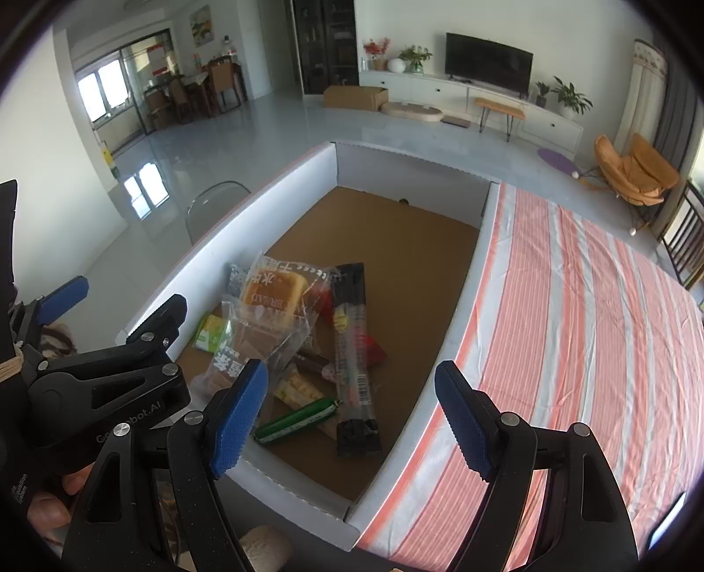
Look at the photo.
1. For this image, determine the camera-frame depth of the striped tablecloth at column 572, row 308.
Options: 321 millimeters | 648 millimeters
321 millimeters
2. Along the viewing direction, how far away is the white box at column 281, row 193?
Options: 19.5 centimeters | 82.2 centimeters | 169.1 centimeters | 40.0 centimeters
40.0 centimeters
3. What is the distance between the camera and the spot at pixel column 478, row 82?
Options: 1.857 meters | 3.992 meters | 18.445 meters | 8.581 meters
1.857 meters
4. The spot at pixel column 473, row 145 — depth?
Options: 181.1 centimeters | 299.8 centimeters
181.1 centimeters
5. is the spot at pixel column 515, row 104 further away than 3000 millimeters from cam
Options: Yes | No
No
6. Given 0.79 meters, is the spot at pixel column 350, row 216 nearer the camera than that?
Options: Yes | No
Yes
